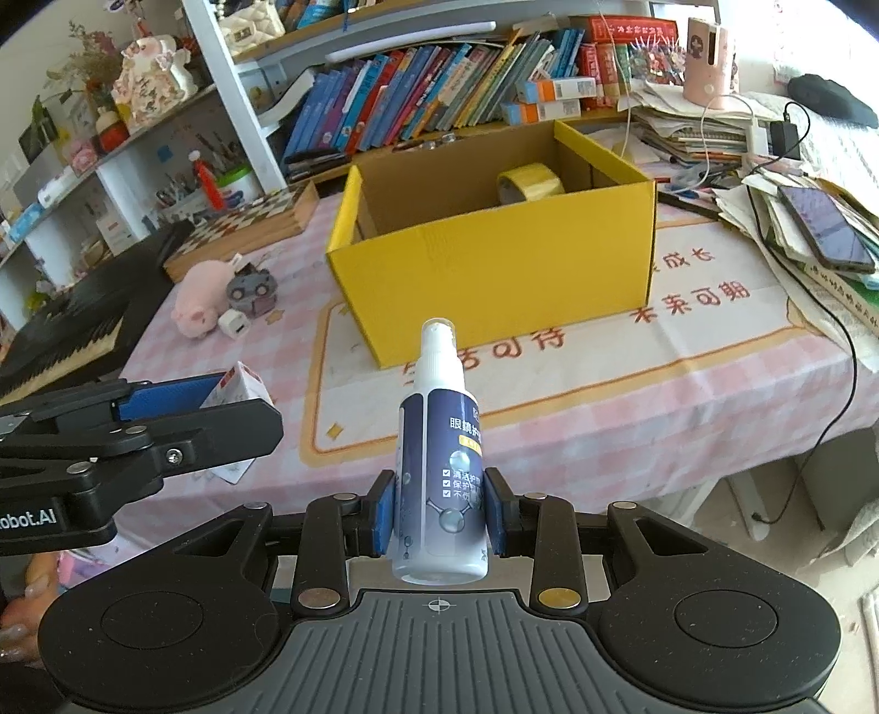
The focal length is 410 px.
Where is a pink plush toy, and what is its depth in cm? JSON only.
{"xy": [202, 301], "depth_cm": 43.7}
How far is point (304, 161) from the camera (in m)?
0.689
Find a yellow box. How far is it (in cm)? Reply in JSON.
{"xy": [426, 241], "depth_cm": 26.0}
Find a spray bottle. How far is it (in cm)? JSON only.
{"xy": [440, 517], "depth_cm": 11.8}
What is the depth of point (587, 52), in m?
0.570
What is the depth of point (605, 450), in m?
0.277
